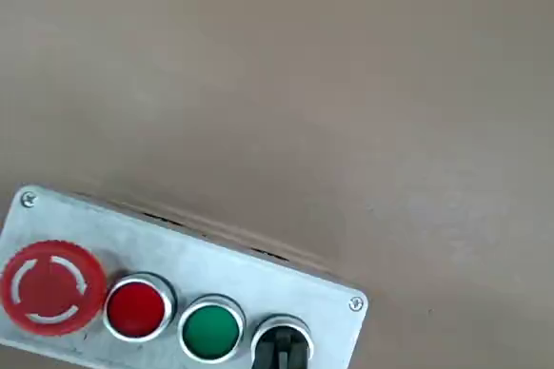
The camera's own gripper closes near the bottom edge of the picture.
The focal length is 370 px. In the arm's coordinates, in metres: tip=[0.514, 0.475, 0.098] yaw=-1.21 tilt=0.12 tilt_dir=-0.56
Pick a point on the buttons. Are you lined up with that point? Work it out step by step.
Buttons: pixel (210, 328)
Spot straight below the gripper: (280, 308)
Offset right in the image ≈ -0.032 m
Offset up in the image ≈ 0.012 m (measured in the arm's xy plane; from this camera angle, the point appears below the landing spot)
Image right, in the arm's axes = (cos(yaw), sin(yaw)) = (cos(-1.21), sin(-1.21)) = (0.353, -0.936)
Image up, in the arm's axes = (-sin(yaw), cos(yaw)) = (0.936, 0.353)
Move = offset right · image right + offset up · image up = -0.032 · (0.353, -0.936) + 0.012 · (0.936, 0.353) = (0.000, 0.034) m
New position = tip + move = (0.514, 0.475) + (0.000, 0.034) = (0.514, 0.509) m
Length of the move = √(0.000² + 0.034²) = 0.034 m
Lined up (within 0.02 m)? 0.034 ≥ 0.02, so no
